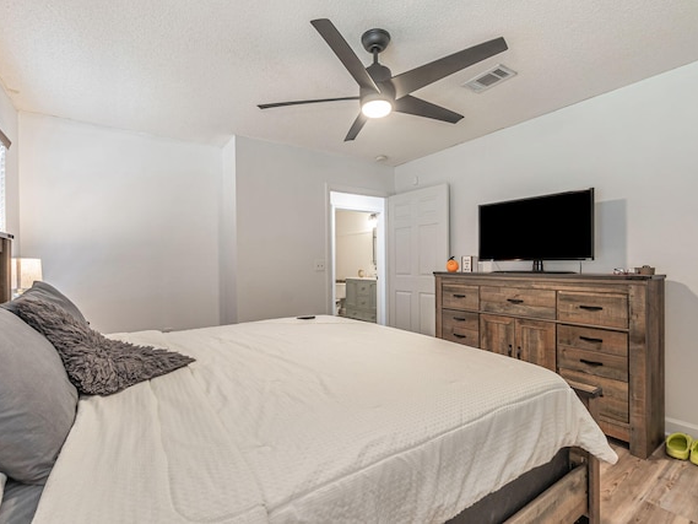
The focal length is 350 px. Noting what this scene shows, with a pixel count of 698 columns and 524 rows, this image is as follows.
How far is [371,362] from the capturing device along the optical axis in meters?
1.47

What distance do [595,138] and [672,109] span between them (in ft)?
1.50

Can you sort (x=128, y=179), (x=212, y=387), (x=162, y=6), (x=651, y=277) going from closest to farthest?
(x=212, y=387), (x=162, y=6), (x=651, y=277), (x=128, y=179)

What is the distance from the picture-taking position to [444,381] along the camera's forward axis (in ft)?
4.02

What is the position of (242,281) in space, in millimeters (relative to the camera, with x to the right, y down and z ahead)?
(-1055, 194, 3414)

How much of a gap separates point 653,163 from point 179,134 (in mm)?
3941

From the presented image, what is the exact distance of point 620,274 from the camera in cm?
219

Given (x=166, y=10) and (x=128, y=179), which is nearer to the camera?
(x=166, y=10)

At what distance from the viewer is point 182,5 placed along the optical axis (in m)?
1.71

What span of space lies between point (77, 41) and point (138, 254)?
187 centimetres

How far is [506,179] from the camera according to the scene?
336 centimetres

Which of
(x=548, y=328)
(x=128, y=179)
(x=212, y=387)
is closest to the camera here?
(x=212, y=387)

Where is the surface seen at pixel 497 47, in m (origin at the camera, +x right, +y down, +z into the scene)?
(0.71, -1.03, 1.67)

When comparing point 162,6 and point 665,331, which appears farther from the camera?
point 665,331

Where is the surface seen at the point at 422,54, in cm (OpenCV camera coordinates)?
(45, -127, 213)

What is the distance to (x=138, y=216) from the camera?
3326 mm

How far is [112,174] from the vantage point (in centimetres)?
321

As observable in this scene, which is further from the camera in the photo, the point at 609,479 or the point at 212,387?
the point at 609,479

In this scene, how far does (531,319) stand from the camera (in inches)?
102

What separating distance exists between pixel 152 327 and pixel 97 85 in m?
2.11

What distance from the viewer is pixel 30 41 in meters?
1.95

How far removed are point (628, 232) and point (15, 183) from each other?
476 centimetres

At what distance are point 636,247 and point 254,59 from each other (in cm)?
292
